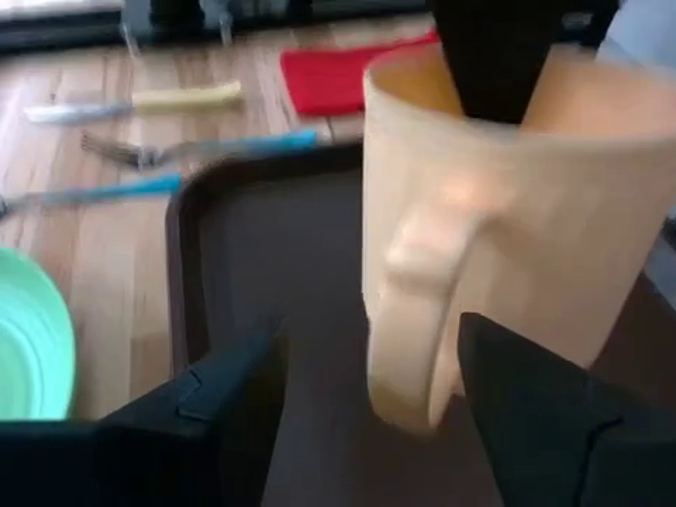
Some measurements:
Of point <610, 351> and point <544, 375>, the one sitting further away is point <610, 351>.
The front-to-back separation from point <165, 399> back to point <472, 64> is 3 in.
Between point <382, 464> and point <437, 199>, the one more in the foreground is point <437, 199>.
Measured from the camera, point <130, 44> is 21 in away.
